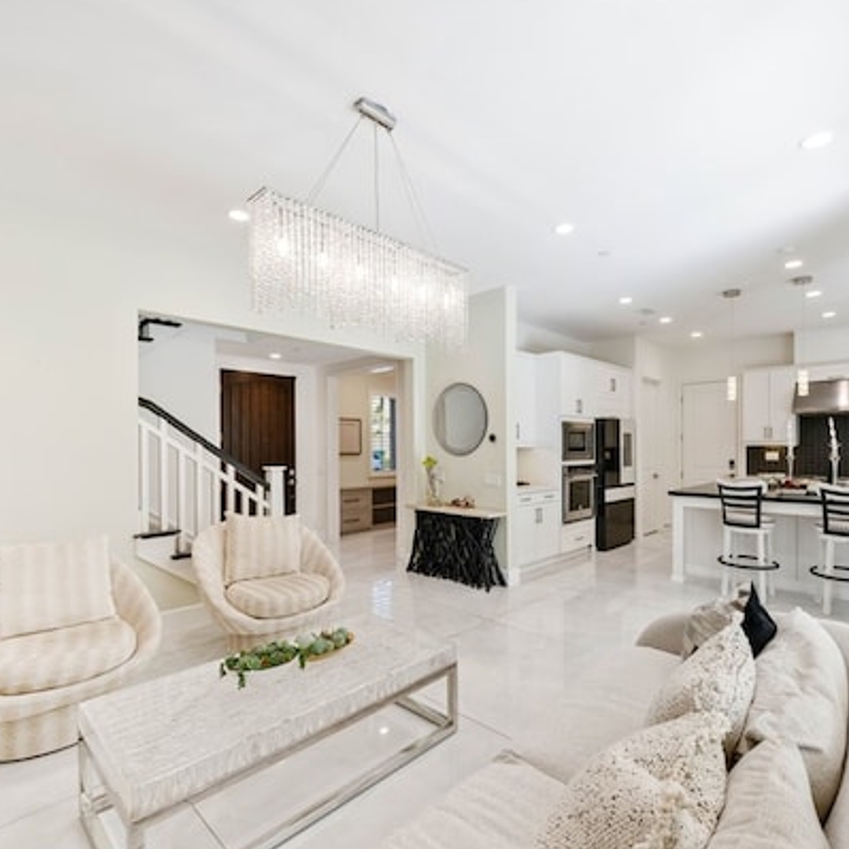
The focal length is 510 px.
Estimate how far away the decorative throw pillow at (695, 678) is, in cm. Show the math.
Edges: (738, 619), (650, 723)
Actual size ≈ 35.1 cm
Size in the image = √((738 - 650)² + (723 - 619)²) = 136 px
Distance = focal length × actual size / size in the image = 510 × 35.1 / 136 = 131.6 cm
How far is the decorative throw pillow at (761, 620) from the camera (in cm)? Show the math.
Edges: (750, 582), (772, 641)
Actual size ≈ 21.8 cm
Size in the image = √((772 - 750)² + (641 - 582)²) = 63 px
Distance = focal length × actual size / size in the image = 510 × 21.8 / 63 = 176.5 cm
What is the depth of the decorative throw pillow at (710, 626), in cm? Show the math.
Edges: (682, 641), (740, 600)
Actual size ≈ 26.4 cm
Size in the image = √((740 - 682)² + (641 - 600)²) = 71 px
Distance = focal length × actual size / size in the image = 510 × 26.4 / 71 = 189.6 cm
